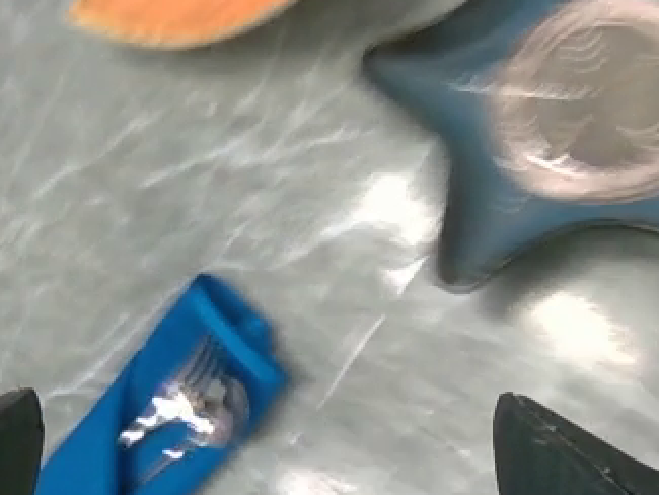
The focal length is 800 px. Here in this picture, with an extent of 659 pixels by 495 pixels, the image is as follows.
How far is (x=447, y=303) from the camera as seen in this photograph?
410 mm

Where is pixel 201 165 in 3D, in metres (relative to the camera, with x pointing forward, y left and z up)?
(0.506, 0.081, 0.051)

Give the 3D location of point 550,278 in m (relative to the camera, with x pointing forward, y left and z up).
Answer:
(0.388, -0.106, -0.016)

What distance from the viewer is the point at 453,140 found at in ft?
1.296

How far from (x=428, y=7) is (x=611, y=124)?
0.428 ft

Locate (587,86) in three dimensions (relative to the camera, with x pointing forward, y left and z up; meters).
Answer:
(0.395, -0.123, 0.077)

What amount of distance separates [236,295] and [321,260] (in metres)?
0.056

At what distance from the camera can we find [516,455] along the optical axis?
0.443ft

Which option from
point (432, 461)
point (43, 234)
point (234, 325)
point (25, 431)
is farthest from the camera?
point (43, 234)

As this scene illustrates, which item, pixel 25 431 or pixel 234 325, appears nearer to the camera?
pixel 25 431

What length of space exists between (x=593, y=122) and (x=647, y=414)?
0.454ft

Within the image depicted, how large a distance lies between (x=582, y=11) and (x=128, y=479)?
13.90 inches

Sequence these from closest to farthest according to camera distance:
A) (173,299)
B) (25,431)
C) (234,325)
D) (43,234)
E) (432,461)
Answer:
(25,431), (432,461), (234,325), (173,299), (43,234)

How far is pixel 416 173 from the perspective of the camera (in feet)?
1.429

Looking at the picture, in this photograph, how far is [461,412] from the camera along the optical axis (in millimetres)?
392

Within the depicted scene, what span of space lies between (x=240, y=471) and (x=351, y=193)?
0.552 ft

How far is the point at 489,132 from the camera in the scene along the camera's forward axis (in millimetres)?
410

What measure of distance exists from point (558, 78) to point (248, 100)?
190mm

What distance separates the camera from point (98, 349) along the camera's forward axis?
0.510m

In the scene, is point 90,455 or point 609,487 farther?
point 90,455

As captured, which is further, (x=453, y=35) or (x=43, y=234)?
(x=43, y=234)

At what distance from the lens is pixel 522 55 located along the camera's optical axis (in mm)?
415

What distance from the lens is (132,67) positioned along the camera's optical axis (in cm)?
55.6
